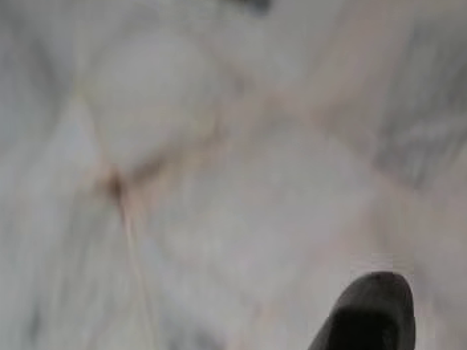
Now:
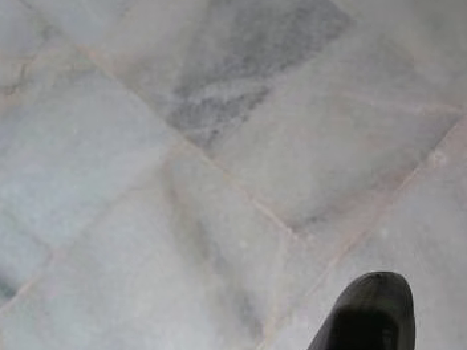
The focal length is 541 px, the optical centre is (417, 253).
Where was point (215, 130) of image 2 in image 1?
[424, 170]
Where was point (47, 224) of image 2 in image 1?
[251, 279]
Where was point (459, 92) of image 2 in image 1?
out of view
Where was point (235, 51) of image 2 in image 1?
[439, 88]
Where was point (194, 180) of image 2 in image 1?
[405, 223]
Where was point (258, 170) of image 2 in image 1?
out of view
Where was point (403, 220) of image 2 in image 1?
out of view
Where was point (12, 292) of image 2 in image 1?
out of view
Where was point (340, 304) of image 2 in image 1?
on the gripper
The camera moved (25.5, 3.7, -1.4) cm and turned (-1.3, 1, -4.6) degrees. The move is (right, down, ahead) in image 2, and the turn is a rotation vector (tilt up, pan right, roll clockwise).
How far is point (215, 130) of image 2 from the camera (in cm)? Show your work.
In image 1: (424, 170)
Lens distortion: small
Without the rotation = (424, 170) rotated by (1.3, -1, 4.6) degrees = (422, 158)
Parallax in x = 422 - 215 = 207 px
Pixels from centre = 422 - 417 = 5 px
Depth = (focal length * move right - pixels from centre * move ahead) / parallax = (541 * 25.5 - 5 * (-1.4)) / 207 = (13795.5 - (-7)) / 207 = 13802.5 / 207 = 66.7 cm
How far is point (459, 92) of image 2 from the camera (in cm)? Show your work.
In image 1: out of view, so can't triangulate
Estimated depth ~ 63.4 cm
